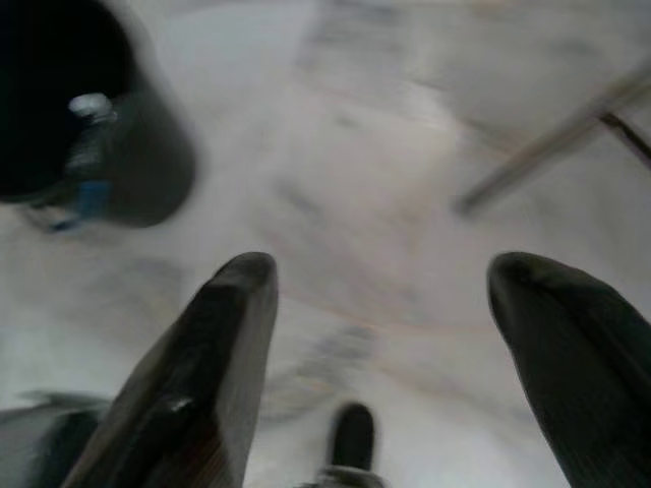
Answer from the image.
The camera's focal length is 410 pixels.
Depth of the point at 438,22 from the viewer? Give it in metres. 0.816
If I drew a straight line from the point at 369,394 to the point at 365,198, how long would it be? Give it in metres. 0.336
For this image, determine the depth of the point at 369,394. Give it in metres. 0.679
